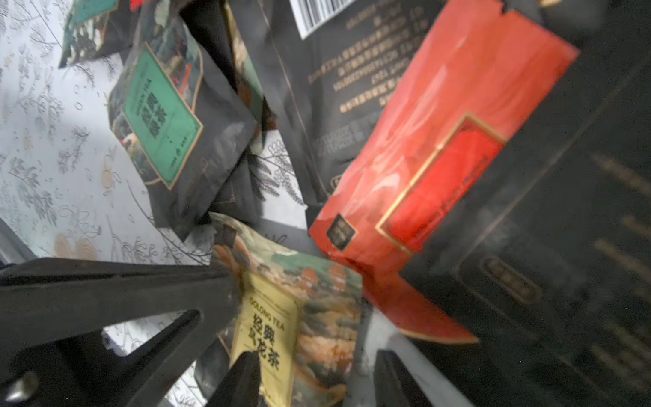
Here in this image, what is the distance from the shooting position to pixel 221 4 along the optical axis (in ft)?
0.351

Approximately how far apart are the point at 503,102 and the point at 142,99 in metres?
0.146

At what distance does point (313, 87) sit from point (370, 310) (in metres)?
0.073

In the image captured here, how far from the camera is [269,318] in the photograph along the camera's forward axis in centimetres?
11.0

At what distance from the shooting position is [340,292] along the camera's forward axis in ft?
0.314

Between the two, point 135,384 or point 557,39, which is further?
point 135,384

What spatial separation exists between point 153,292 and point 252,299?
0.116 ft

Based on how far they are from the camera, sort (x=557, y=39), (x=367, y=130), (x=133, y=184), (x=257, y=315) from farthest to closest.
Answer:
(x=133, y=184)
(x=257, y=315)
(x=367, y=130)
(x=557, y=39)

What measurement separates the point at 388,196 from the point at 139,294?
0.087 metres

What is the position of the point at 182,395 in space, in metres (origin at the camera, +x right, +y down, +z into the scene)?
(-0.078, 0.097, 0.153)

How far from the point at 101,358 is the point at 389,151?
13.4 cm

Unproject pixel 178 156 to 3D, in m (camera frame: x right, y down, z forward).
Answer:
(-0.064, -0.019, 0.122)

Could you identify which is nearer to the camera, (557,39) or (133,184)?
(557,39)

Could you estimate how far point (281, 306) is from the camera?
106 millimetres

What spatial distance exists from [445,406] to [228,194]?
10.3 centimetres

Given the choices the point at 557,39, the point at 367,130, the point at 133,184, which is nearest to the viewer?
the point at 557,39

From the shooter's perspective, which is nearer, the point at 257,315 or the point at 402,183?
the point at 402,183

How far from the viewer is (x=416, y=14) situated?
73mm

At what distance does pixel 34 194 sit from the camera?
238 mm

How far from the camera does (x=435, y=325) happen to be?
8.6 centimetres

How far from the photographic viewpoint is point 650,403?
66mm

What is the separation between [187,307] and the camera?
4.12 inches

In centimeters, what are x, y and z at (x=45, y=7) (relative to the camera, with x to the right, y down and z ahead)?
(-21.4, -14.0, 21.2)
